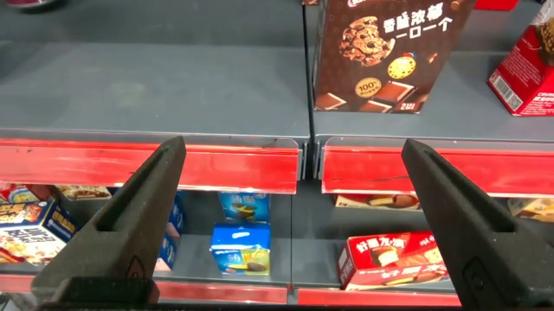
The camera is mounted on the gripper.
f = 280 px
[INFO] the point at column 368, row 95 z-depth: 22cm.
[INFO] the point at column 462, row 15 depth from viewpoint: 17cm.
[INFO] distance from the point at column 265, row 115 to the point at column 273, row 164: 4cm.
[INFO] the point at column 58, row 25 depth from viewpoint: 34cm.
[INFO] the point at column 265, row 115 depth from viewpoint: 24cm.
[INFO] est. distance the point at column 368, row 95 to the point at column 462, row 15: 8cm.
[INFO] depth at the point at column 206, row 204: 58cm.
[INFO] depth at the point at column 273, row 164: 22cm.
